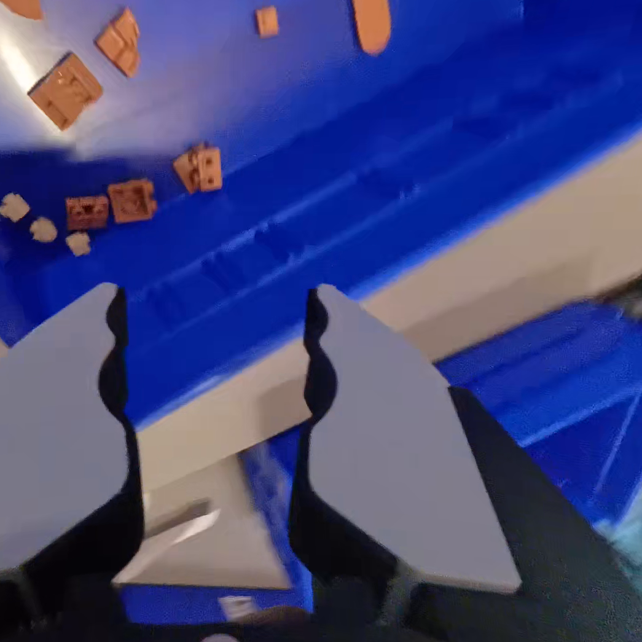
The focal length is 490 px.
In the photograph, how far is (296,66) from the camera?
0.215 metres

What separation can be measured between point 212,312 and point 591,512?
489 mm

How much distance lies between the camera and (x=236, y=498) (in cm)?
44.0

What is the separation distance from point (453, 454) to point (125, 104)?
173 mm

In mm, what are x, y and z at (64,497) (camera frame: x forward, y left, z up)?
(64, 37, -25)

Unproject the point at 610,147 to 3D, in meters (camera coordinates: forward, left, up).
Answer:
(0.193, -0.092, 0.058)

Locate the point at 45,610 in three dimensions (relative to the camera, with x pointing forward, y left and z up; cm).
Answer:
(5.9, 3.7, -3.9)

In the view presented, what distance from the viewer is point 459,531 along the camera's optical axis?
0.238ft

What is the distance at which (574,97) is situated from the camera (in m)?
0.210

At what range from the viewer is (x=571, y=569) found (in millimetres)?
71

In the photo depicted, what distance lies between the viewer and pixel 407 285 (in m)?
0.330

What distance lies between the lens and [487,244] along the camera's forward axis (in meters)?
0.352

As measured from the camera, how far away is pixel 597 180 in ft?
1.248

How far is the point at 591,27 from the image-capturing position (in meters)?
0.244
